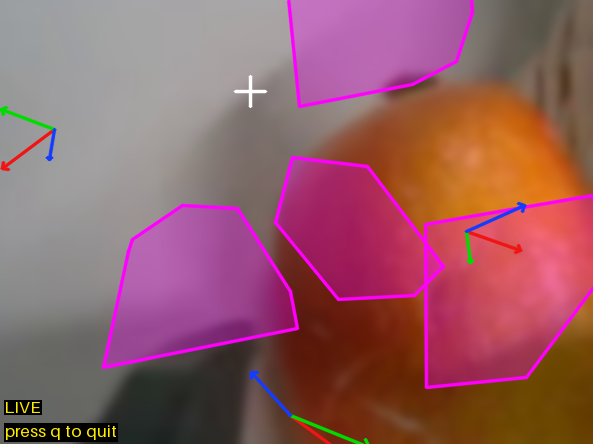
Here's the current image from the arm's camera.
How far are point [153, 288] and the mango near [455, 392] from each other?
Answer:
5.3 cm
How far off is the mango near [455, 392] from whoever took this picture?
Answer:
8.1 cm
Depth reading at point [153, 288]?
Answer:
11.6 cm
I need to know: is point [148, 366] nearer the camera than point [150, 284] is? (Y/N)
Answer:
Y
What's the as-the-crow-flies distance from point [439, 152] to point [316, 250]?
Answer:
2.0 cm
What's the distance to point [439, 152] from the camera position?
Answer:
8.7 cm
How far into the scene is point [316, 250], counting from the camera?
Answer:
9.3 cm
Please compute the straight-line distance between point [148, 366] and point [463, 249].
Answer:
3.7 cm
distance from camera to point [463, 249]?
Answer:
8.4 cm
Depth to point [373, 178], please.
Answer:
8.9 cm
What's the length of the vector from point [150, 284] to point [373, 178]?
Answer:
4.4 cm
